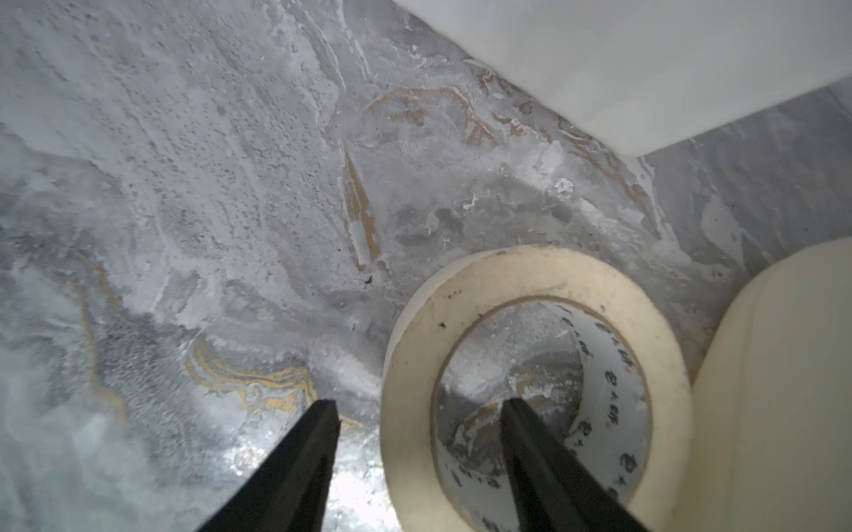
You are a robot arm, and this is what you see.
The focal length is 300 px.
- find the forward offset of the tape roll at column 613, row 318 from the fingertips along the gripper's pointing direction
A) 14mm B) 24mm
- B
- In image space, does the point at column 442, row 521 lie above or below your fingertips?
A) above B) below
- B
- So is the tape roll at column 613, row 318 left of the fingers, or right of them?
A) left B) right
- B
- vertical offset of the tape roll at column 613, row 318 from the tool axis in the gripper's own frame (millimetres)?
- Up by 18mm
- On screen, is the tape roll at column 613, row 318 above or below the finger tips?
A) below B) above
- B
